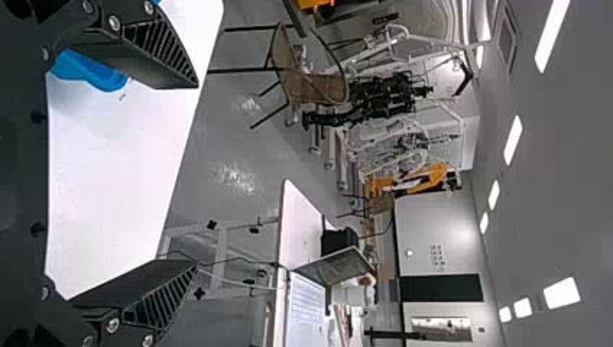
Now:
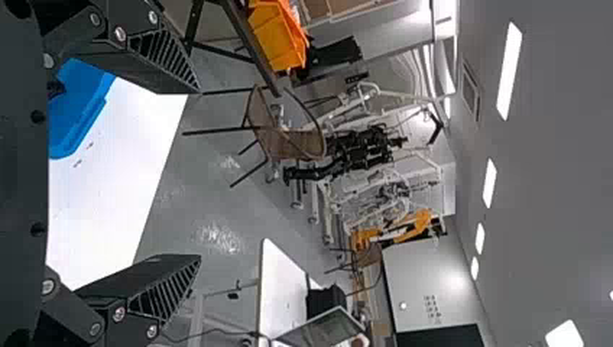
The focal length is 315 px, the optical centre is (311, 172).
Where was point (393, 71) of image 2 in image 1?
[426, 13]
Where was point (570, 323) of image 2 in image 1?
[570, 279]
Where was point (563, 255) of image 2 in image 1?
[577, 216]
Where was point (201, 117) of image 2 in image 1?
[224, 55]
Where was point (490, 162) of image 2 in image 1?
[517, 119]
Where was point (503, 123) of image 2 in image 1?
[539, 77]
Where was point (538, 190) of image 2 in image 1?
[564, 150]
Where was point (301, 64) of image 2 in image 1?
[330, 2]
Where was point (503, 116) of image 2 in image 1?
[540, 69]
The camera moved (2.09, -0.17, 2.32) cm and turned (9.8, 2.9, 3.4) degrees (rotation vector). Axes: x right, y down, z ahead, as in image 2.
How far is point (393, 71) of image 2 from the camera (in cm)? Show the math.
In image 1: (426, 13)
Lens distortion: small
Corrected for the turn = (426, 13) rotated by (-9.8, -2.9, -3.4) degrees = (394, 72)
Disparity in x = 394 - 393 = 1 px, too small to triangulate
Depth by eye ≈ 498.9 cm
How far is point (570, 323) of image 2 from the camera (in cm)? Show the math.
In image 1: (570, 279)
Lens distortion: small
Corrected for the turn = (570, 279) rotated by (-9.8, -2.9, -3.4) degrees = (569, 321)
Disparity in y = 321 - 323 = -2 px, too small to triangulate
Depth by eye ≈ 354.1 cm
